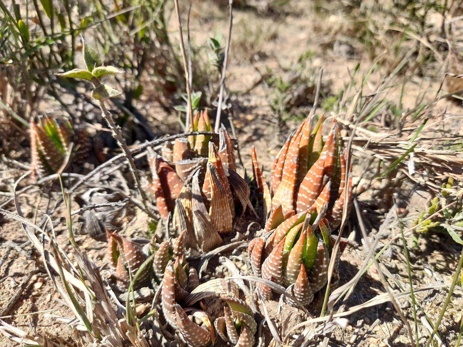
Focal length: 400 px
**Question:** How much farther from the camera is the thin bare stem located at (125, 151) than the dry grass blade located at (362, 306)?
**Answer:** 32 mm

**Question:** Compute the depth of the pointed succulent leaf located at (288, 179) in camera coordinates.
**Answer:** 224 mm

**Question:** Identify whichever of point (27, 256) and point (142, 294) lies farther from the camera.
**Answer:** Point (27, 256)

